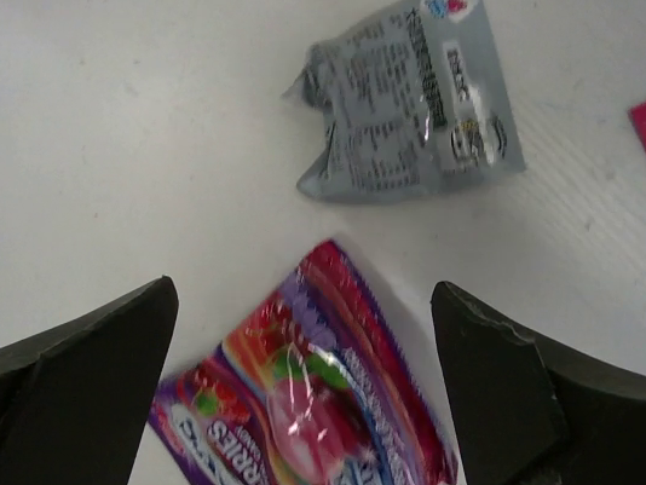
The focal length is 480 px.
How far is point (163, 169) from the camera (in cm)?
26.7
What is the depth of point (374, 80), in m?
0.22
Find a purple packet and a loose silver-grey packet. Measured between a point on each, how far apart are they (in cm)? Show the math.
Purple packet: pixel (299, 425), depth ≈ 22.4 cm
Loose silver-grey packet: pixel (413, 93), depth ≈ 21.8 cm
Difference across the image ≈ 16.4 cm
Depth difference = 22.4 - 21.8 = 0.6 cm
Total distance = √(difference across the image² + depth difference²) = √(16.4² + 0.6²) = 16.4 cm
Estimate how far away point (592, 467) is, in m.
0.06
